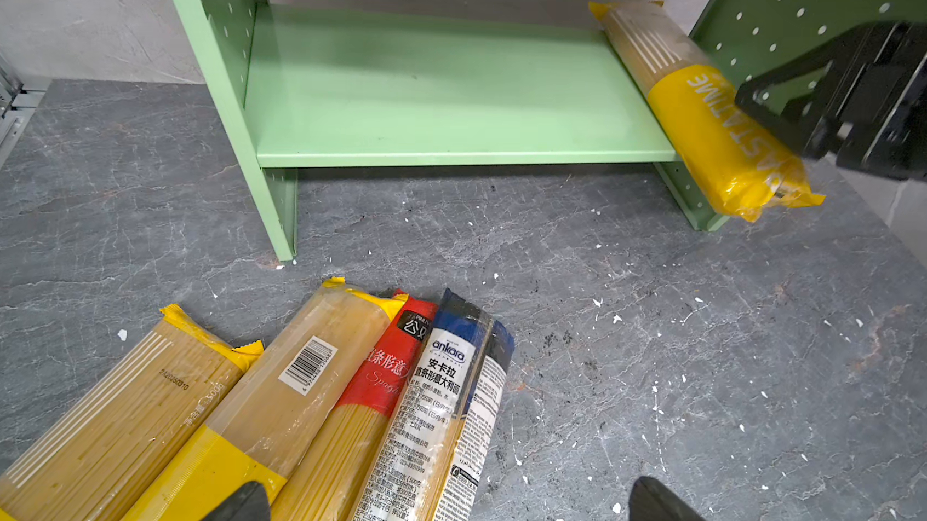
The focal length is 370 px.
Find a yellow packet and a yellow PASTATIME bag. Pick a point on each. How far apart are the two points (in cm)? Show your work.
Yellow packet: pixel (748, 172), depth: about 27.3 cm
Yellow PASTATIME bag: pixel (171, 382), depth: about 26.7 cm
Offset in the image plane: about 44.7 cm
Depth offset = 27.3 - 26.7 = 0.6 cm
Distance = sqrt(offset in the image plane^2 + depth offset^2) = sqrt(44.7^2 + 0.6^2) = 44.7 cm
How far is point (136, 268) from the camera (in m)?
0.333
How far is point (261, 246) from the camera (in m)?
0.363
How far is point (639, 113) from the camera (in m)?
0.348
